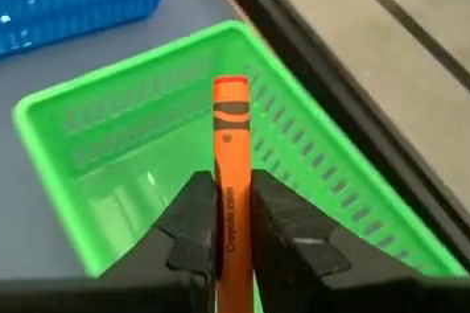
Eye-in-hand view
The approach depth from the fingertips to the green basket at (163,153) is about 11 cm.
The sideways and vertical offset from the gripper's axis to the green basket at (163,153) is 2 cm to the left and 4 cm down.
